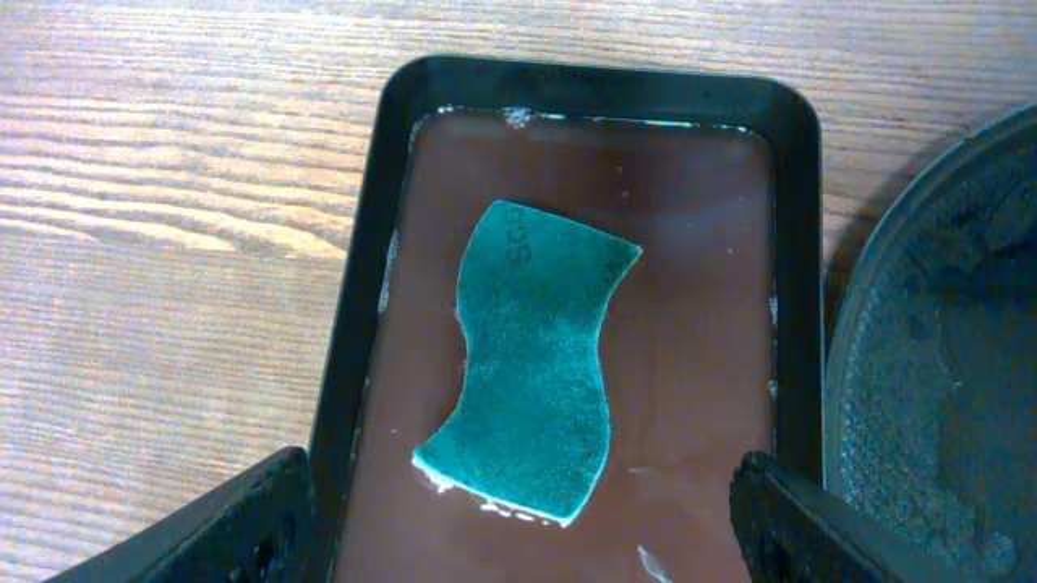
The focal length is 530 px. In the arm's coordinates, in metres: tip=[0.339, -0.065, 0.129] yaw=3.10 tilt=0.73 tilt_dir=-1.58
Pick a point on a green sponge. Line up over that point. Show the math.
Green sponge: pixel (516, 447)
Going straight down, the gripper lands at: (528, 459)
Offset right in the image ≈ -0.005 m
Offset up in the image ≈ 0.004 m
Image right, in the arm's axes = (cos(yaw), sin(yaw)) = (cos(3.10), sin(3.10)) = (-0.999, 0.042)
Image up, in the arm's axes = (-sin(yaw), cos(yaw)) = (-0.042, -0.999)
Move = offset right × image right + offset up × image up = -0.005 × (-0.999, 0.042) + 0.004 × (-0.042, -0.999) = (0.005, -0.004) m
Target = tip + move = (0.339, -0.065) + (0.005, -0.004) = (0.344, -0.069) m
Length of the move = √(0.005² + (-0.004)²) = 0.006 m
Already lined up (within 0.02 m)? 0.006 < 0.02, so yes
